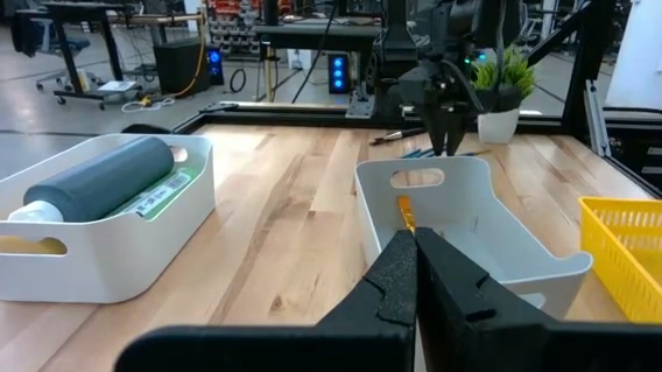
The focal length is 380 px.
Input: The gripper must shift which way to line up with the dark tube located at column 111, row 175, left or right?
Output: Left.
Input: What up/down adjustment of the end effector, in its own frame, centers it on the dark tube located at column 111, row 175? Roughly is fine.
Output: 0.06m down.
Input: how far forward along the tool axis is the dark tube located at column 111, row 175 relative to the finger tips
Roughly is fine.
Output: 0.23m.
